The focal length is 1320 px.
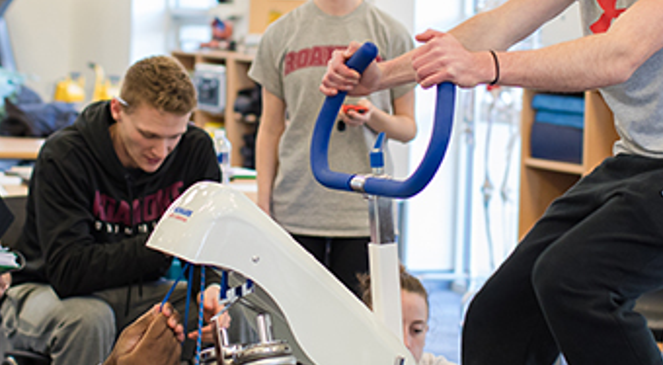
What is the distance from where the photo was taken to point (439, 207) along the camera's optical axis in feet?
23.8

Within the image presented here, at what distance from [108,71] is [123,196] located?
751 centimetres

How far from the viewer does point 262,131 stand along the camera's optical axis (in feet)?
12.0

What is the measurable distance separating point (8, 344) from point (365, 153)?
42.3 inches

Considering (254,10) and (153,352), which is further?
(254,10)

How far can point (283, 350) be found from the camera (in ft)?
6.50

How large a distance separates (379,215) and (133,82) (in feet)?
3.78

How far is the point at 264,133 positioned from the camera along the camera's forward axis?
364 cm

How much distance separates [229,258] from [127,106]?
1308 mm

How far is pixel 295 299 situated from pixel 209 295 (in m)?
0.19

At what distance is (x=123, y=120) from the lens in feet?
10.2

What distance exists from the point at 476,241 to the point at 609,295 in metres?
5.04

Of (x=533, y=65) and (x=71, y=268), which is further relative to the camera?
(x=71, y=268)

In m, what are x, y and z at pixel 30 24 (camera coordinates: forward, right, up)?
(11.15, -2.57, 1.35)

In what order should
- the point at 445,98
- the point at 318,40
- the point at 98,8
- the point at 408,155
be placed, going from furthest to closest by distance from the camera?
the point at 98,8, the point at 408,155, the point at 318,40, the point at 445,98

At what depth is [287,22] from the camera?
363cm

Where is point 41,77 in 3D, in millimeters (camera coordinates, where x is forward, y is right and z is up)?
(11142, -2463, 895)

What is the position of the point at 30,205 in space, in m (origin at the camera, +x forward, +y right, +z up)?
(3.29, -0.76, -0.06)

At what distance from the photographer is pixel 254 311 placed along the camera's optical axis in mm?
2018

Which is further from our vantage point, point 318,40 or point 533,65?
point 318,40

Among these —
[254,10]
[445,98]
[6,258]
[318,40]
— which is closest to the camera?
[445,98]

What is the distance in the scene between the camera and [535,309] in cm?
235

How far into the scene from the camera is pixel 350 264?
3415 mm
